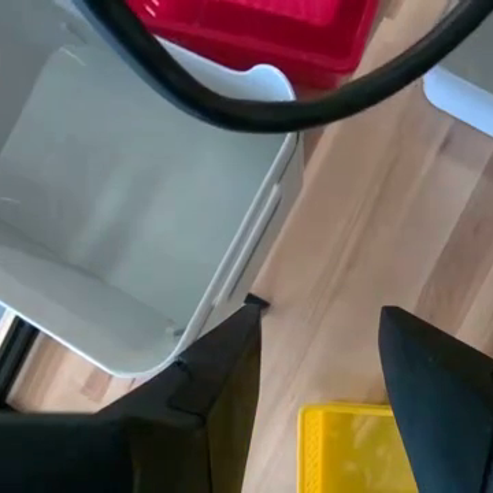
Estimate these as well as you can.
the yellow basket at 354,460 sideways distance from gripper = 2 in to the right
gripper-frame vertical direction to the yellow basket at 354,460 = down
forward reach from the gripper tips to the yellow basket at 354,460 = 8 in
